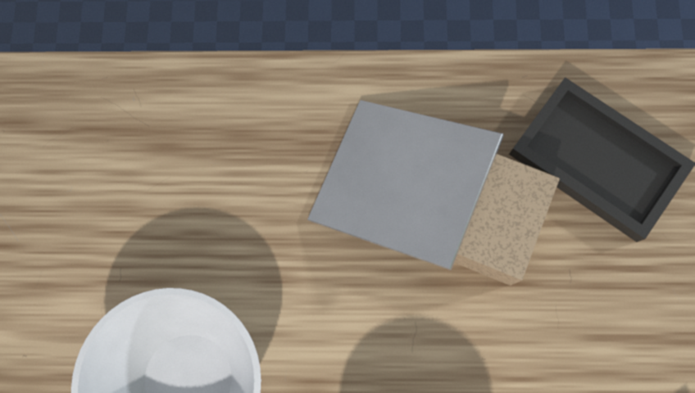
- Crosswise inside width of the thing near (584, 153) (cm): 6
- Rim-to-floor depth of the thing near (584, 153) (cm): 1
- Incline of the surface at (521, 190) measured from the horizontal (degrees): 0
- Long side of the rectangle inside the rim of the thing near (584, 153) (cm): 10
